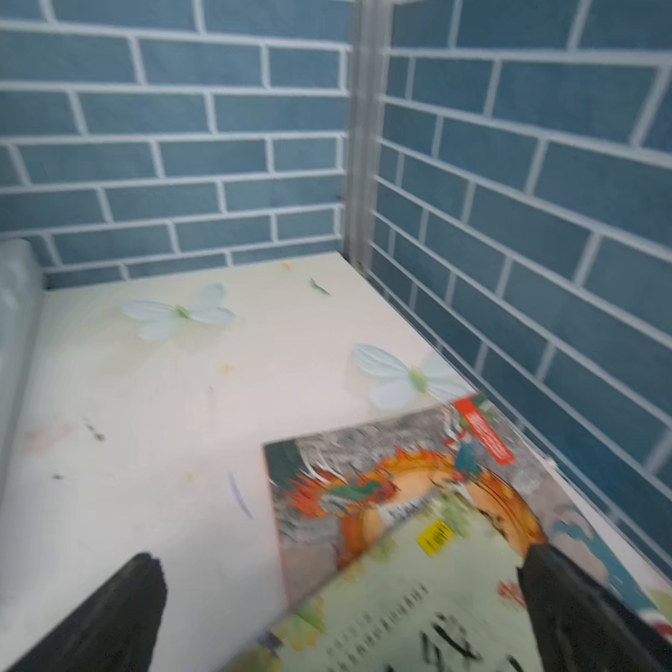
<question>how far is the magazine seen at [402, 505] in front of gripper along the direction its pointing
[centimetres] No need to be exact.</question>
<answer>10</answer>
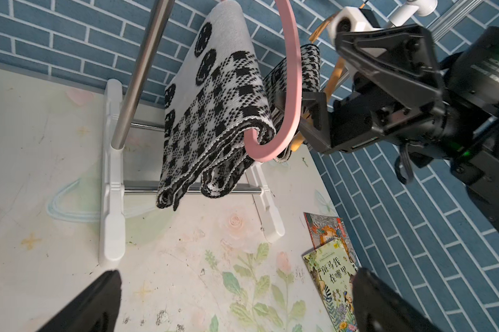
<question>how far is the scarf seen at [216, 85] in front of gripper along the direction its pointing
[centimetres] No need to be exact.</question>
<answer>27</answer>
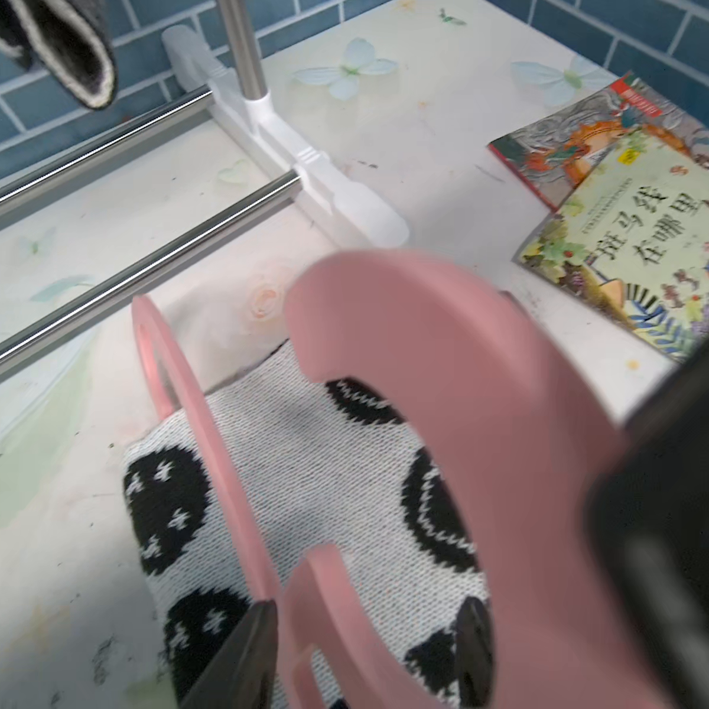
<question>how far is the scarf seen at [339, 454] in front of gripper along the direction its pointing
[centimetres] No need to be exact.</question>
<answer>10</answer>
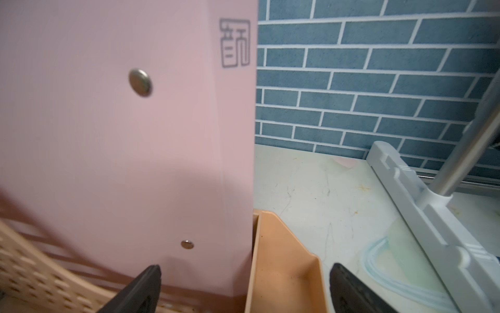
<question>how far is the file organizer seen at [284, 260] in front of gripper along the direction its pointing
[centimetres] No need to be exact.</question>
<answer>6</answer>
